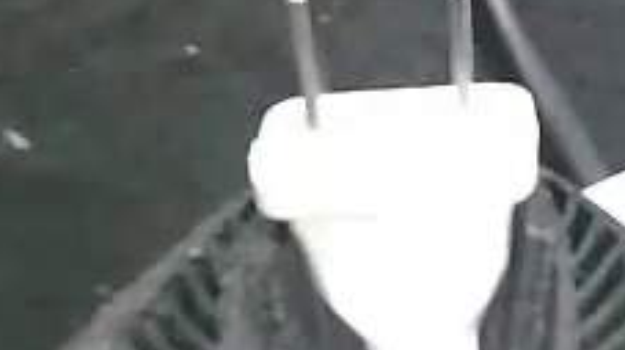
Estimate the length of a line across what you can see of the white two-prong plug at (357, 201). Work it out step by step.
Physical size ≈ 2.5 cm
Endpoints: (252, 178), (510, 236)
Apparent size = sqrt((510 - 252)^2 + (236 - 178)^2) = 264 px
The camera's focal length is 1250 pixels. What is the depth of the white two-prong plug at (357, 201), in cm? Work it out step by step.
Depth = focal length * physical size / apparent size = 1250 * 2.5 / 264 = 11.8 cm
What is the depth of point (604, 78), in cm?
16.7
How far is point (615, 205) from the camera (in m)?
0.16
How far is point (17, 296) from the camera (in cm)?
14.9
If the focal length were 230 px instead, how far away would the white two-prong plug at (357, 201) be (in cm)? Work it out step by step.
Depth = focal length * physical size / apparent size = 230 * 2.5 / 264 = 2.2 cm
